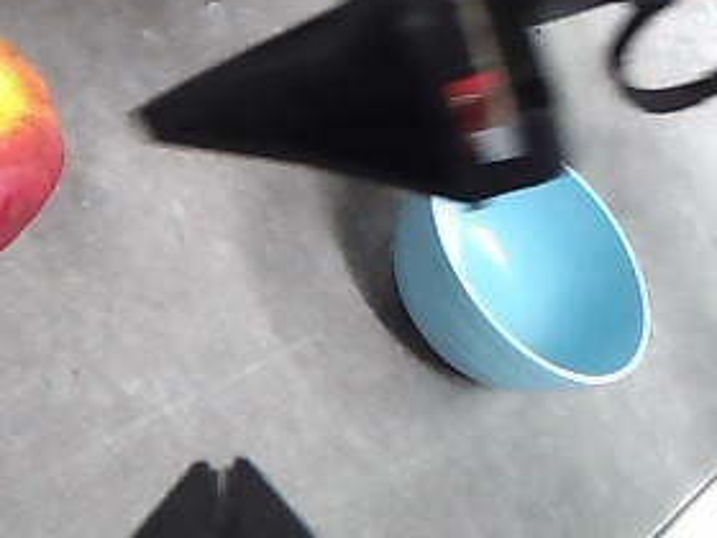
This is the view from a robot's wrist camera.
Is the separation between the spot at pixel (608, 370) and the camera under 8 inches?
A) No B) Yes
A)
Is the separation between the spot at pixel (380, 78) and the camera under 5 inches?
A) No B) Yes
A)
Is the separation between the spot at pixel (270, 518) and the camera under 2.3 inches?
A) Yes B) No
B)
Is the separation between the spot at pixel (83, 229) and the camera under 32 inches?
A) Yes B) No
A)
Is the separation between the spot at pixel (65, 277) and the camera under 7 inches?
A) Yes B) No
B)
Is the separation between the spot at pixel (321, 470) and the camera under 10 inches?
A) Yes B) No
B)
